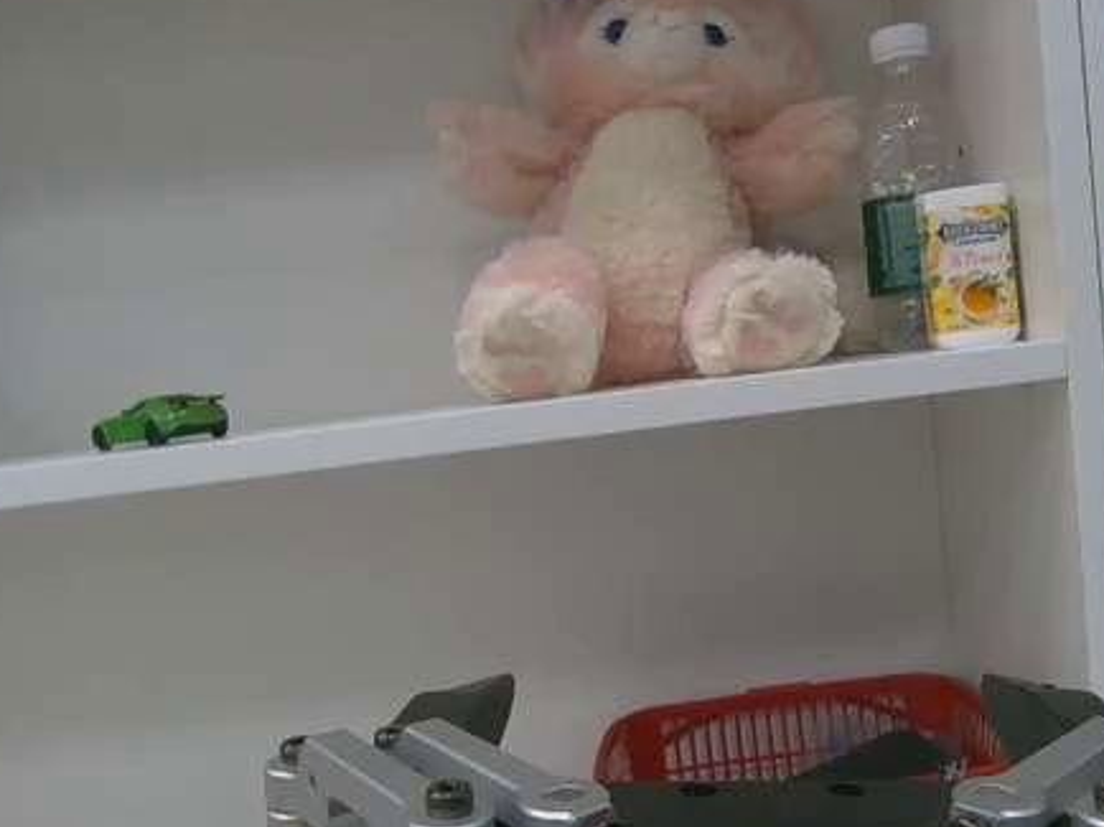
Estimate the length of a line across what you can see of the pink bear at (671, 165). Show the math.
Physical size ≈ 22.5 cm
Opposite edges: (461, 188), (856, 145)
Apparent size = √((856 - 461)² + (188 - 145)²) = 397 px
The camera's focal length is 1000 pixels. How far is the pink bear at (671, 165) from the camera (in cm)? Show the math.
Distance from the camera = focal length · physical size / apparent size = 1000 · 22.5 / 397 = 56.7 cm
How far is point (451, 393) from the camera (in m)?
0.687
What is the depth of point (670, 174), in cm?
55.4
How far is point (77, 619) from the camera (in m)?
0.690
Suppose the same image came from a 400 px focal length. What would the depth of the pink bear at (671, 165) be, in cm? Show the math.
Distance from the camera = focal length · physical size / apparent size = 400 · 22.5 / 397 = 22.7 cm
